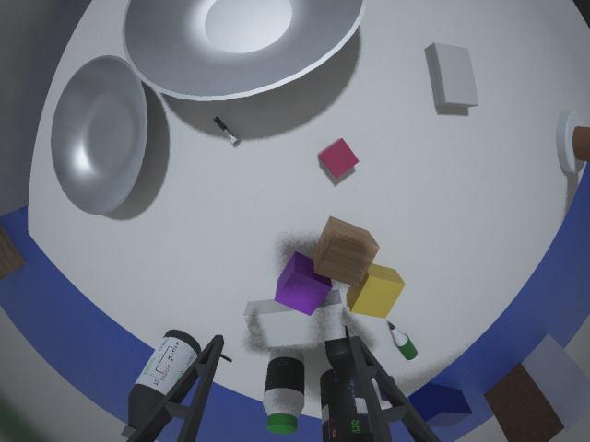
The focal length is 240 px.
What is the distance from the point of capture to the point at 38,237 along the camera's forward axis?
9.03 inches

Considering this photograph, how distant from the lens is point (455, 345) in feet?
0.860

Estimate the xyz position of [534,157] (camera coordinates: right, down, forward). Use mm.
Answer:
(290, -77, 175)

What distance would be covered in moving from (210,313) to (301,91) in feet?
0.806

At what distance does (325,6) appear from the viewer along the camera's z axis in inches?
5.18

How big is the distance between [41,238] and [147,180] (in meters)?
0.284

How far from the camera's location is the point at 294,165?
0.193 meters

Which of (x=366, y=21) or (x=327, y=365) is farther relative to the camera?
(x=327, y=365)

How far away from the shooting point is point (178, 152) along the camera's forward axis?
0.191 m

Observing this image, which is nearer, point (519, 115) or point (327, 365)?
point (519, 115)

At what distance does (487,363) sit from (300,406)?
2.211 meters

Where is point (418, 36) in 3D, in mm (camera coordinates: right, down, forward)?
(113, -169, 150)

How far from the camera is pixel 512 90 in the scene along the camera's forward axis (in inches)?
6.06

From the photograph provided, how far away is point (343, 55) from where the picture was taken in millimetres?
162

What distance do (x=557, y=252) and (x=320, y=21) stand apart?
6.922 feet

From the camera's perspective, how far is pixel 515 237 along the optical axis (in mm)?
207

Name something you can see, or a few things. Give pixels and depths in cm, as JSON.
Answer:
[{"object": "block", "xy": [294, 324], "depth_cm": 21.5}, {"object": "bottle", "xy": [284, 389], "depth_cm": 19.9}, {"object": "cube", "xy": [301, 285], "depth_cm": 18.8}, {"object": "bolt", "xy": [227, 131], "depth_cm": 17.9}]

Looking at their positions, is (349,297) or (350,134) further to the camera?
(349,297)
